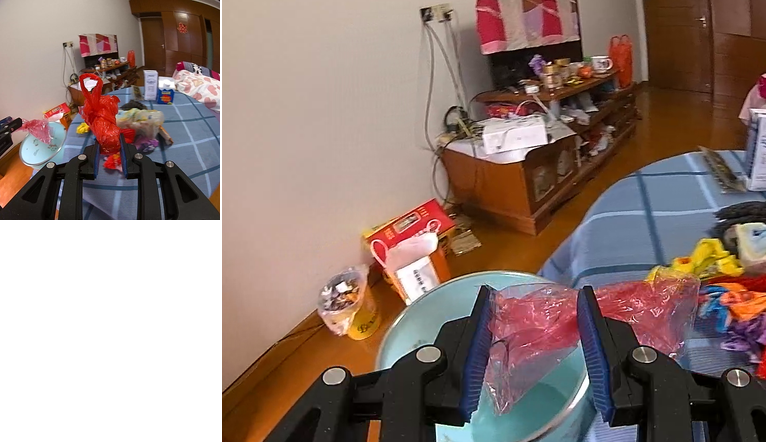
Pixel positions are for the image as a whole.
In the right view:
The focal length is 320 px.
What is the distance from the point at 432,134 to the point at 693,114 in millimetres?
2521

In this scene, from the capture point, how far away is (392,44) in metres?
1.167

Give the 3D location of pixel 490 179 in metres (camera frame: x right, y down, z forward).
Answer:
(-0.017, -0.178, 1.357)

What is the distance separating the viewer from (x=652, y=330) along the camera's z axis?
4.90 inches

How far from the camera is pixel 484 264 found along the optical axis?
131.6cm

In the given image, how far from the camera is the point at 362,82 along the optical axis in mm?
1130

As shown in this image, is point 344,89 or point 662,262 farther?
point 344,89

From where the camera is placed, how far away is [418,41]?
124.7 cm

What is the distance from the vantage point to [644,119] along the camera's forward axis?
2.485 m

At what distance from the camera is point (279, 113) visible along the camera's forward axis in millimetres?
917

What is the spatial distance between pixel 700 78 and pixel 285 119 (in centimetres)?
397.5

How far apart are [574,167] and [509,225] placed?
44.5 cm

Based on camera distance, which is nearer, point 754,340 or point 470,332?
point 470,332

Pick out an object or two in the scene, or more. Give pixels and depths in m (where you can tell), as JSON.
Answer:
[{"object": "light blue bin", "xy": [514, 425], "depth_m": 0.388}, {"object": "thin red see-through plastic bag", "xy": [535, 332]}, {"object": "yellow cup", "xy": [350, 306], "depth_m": 1.001}, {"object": "wooden TV cabinet", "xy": [535, 172], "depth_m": 1.294}, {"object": "red box", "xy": [406, 234], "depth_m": 1.179}]

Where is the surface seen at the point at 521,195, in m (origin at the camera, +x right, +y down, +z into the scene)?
(0.114, -0.106, 1.306)

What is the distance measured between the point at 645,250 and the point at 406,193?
1235 millimetres

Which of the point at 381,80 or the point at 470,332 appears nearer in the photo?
the point at 470,332

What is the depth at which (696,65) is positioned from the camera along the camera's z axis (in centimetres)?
287.4
